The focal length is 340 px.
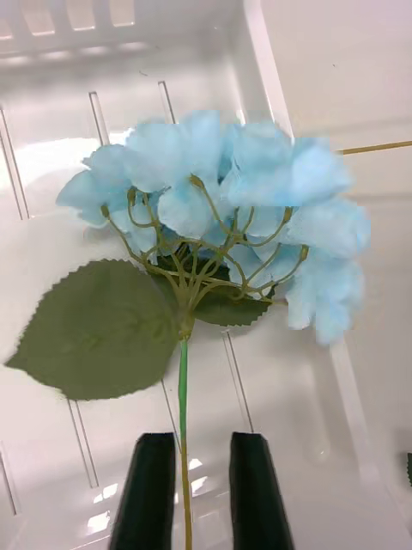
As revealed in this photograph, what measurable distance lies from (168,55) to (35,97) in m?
0.10

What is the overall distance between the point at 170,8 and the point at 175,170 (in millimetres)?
128

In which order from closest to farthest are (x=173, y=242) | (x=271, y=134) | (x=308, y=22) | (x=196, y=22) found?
(x=271, y=134) → (x=173, y=242) → (x=196, y=22) → (x=308, y=22)

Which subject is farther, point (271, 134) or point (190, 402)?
point (190, 402)

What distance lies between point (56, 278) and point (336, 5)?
1.001ft

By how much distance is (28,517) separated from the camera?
0.686 feet

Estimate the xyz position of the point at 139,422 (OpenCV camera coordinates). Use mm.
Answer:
(-43, 98, 224)

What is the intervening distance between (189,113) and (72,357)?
18.5 centimetres

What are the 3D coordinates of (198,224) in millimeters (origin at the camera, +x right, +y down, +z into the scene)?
(-3, -25, 169)

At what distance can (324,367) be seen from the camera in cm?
22.6

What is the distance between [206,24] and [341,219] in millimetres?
171

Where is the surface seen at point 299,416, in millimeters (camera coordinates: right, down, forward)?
(69, 102, 241)

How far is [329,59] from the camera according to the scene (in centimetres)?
26.7

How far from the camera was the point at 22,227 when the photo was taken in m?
0.22

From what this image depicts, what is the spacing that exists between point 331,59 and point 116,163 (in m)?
0.21

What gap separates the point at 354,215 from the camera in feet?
0.55

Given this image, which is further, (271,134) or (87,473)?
(87,473)

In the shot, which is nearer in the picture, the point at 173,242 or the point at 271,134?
the point at 271,134

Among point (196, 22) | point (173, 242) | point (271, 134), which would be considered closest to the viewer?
point (271, 134)

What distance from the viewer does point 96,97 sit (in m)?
0.23

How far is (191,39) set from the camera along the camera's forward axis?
0.773ft

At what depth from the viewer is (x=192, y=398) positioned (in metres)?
0.23

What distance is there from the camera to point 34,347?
0.698 ft
